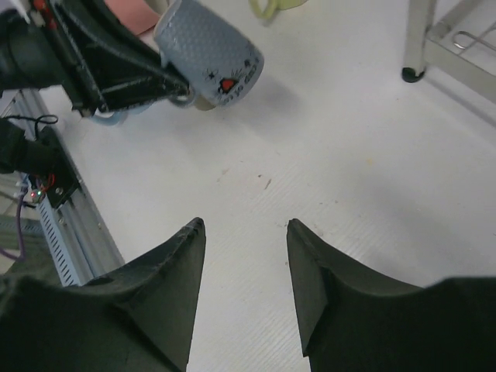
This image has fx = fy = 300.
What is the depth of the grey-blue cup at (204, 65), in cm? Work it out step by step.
Real span: about 9.4 cm
Endpoints: (155, 28), (244, 95)
Apparent span = sqrt((244 - 155)^2 + (95 - 28)^2) = 111 px
Depth = focal length * real span / apparent span = 300 * 9.4 / 111 = 25.4 cm
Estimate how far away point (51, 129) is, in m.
0.62
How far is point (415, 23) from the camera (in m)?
0.26
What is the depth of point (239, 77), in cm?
27.5
